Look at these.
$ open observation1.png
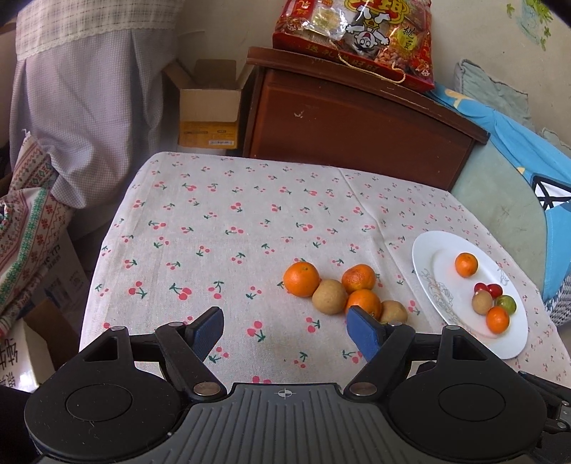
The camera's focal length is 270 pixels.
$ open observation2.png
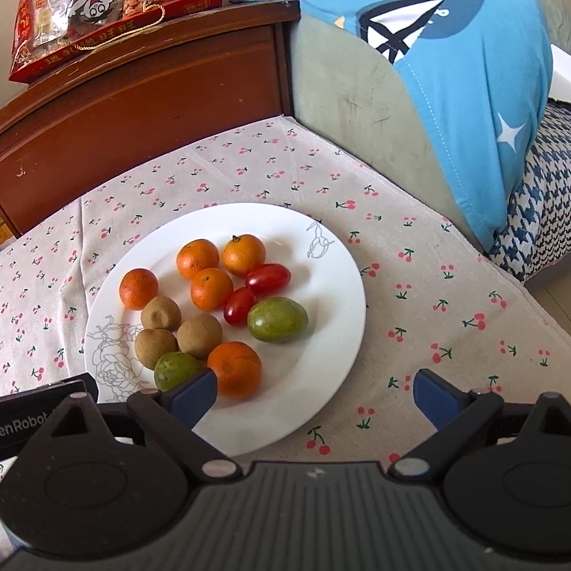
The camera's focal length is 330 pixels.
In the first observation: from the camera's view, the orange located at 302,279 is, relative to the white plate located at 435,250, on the left.
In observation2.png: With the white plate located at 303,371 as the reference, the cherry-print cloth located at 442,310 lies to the right in the picture.
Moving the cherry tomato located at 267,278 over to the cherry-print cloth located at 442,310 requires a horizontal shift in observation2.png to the right.
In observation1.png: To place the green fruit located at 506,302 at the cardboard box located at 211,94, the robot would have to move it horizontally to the left in the image.
